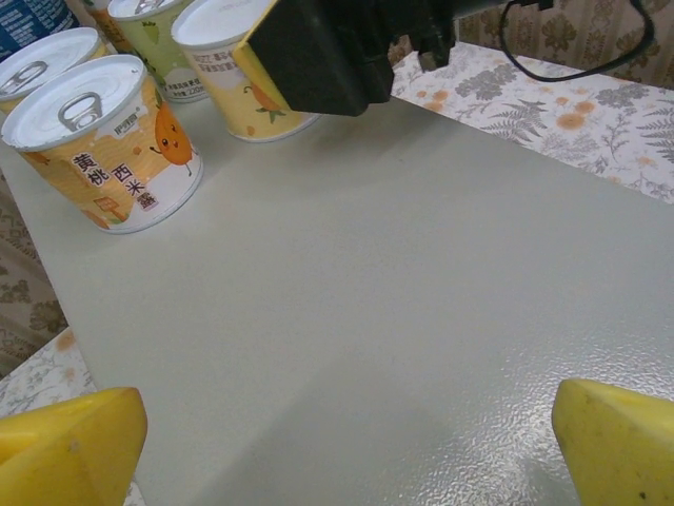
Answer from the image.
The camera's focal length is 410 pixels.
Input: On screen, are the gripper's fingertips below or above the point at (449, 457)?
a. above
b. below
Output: a
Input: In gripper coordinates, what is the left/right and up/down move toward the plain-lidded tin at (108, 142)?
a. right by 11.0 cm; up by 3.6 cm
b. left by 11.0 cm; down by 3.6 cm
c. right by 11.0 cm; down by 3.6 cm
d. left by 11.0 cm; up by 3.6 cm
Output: d
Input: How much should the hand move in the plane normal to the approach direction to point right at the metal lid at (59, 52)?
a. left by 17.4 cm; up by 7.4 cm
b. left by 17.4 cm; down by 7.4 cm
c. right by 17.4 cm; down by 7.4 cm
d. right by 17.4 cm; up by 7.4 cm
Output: a
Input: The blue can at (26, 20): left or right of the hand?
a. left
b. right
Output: a
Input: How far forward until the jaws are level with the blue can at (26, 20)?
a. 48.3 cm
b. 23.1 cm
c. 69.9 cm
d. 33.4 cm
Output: b
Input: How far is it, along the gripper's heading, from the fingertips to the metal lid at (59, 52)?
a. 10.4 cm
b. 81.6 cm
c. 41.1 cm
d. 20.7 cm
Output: d
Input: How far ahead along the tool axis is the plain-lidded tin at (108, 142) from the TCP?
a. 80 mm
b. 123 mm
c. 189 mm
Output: b
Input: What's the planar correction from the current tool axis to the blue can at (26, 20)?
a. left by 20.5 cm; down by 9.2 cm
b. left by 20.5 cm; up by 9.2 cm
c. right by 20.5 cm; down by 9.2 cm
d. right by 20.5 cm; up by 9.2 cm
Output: b
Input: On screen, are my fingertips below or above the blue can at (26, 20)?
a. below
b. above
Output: a
